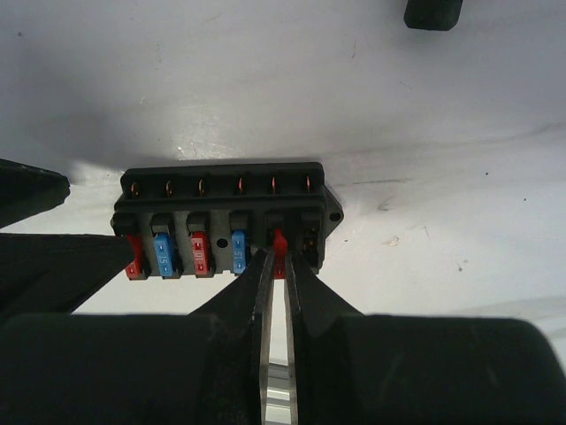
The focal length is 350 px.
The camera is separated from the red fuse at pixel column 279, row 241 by 0.143 metres.
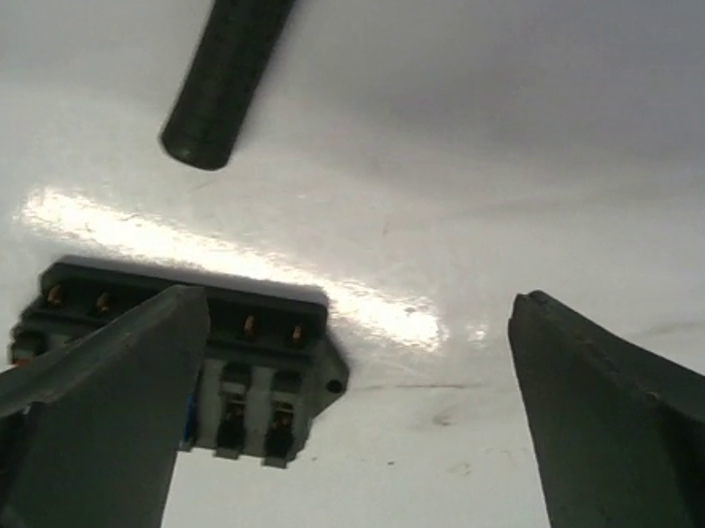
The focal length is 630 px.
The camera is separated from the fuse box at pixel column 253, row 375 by 0.195 metres.
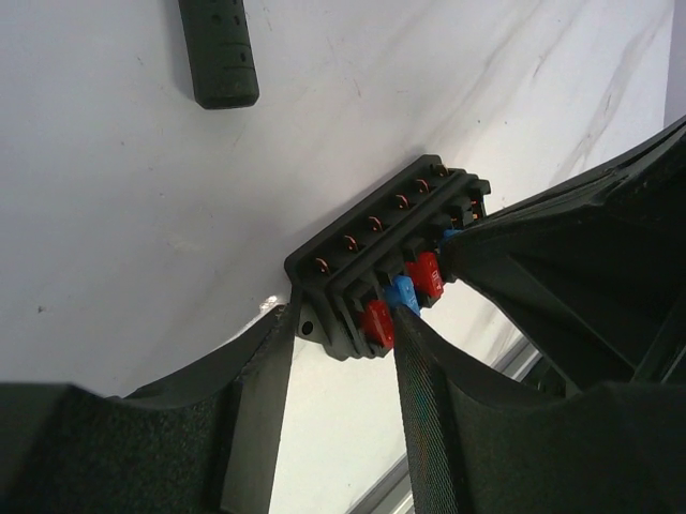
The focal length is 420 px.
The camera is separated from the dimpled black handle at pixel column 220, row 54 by 0.117 metres.
